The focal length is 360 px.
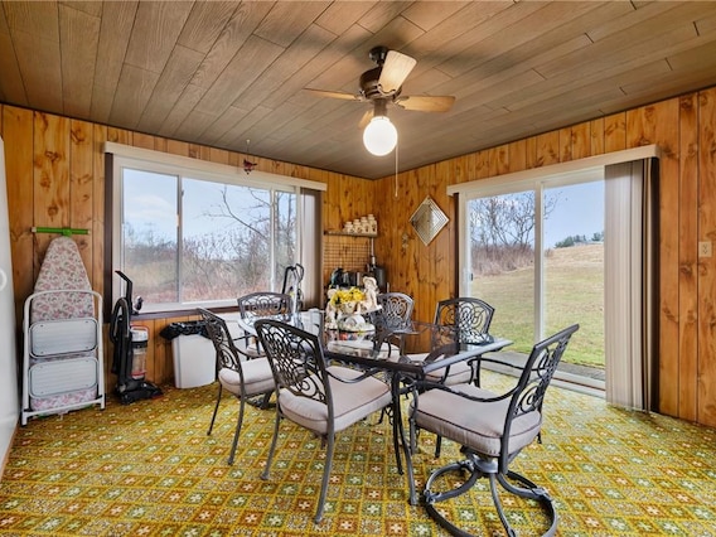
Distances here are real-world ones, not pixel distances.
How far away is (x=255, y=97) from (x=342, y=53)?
2.99ft

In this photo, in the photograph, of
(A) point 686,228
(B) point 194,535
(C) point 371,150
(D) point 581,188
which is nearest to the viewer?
(B) point 194,535

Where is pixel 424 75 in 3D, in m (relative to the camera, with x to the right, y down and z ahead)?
(0.43, -1.27, 2.34)

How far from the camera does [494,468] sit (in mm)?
1723

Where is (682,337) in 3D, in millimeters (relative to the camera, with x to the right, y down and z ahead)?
(2507, 530, 2734)

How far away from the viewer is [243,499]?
183cm

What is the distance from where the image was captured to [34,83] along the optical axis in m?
2.52

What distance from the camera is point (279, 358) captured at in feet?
6.19

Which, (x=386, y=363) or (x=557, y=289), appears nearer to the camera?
(x=386, y=363)

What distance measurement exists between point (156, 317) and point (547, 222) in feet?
13.2

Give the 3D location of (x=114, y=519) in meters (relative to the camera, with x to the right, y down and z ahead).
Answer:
(-1.14, 1.17, 1.68)

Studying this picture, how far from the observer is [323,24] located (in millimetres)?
1856

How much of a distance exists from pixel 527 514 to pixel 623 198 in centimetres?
255

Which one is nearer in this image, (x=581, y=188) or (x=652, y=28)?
(x=652, y=28)

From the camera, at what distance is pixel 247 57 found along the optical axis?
2.17 meters

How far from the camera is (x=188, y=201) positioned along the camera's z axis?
3.80 metres

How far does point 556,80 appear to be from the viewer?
7.92 ft

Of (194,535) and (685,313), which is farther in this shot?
(685,313)

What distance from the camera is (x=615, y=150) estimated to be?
3.02 metres

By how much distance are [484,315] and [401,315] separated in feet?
2.49

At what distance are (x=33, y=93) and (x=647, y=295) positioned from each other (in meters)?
4.95

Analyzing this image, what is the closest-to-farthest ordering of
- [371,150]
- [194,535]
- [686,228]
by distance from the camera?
[194,535] < [371,150] < [686,228]

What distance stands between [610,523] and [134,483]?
2412 millimetres
